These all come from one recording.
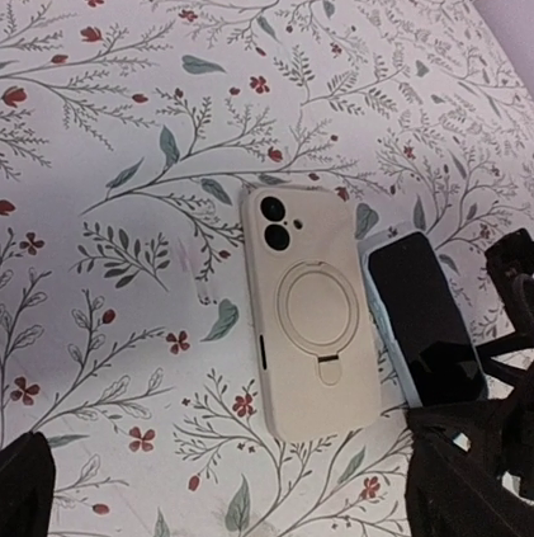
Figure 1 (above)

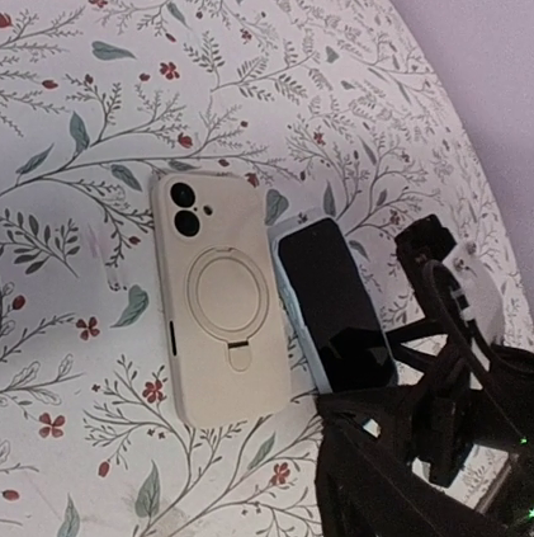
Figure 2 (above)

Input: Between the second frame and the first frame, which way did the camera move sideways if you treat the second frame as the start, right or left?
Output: Left
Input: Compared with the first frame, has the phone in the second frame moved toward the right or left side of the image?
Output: Left
